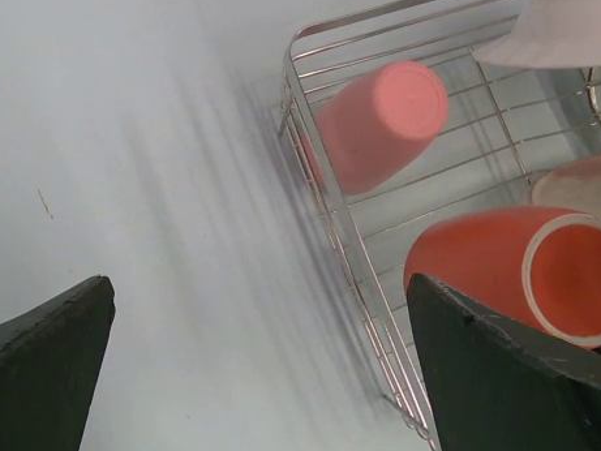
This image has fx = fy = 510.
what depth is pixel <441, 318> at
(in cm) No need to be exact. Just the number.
12
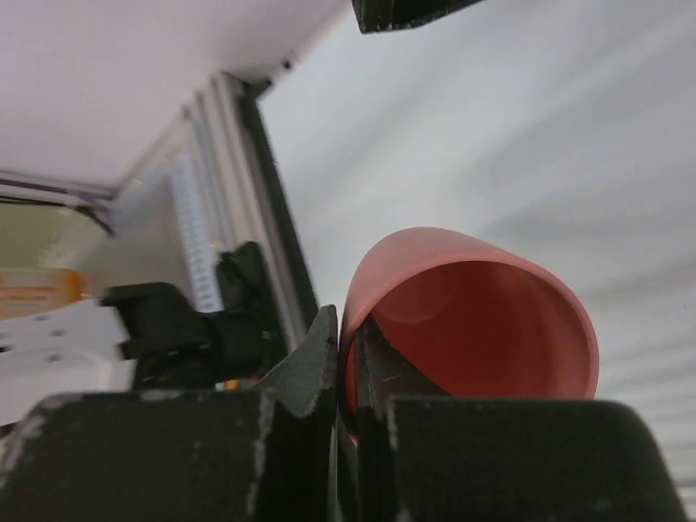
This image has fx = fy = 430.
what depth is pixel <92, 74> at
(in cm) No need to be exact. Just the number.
45
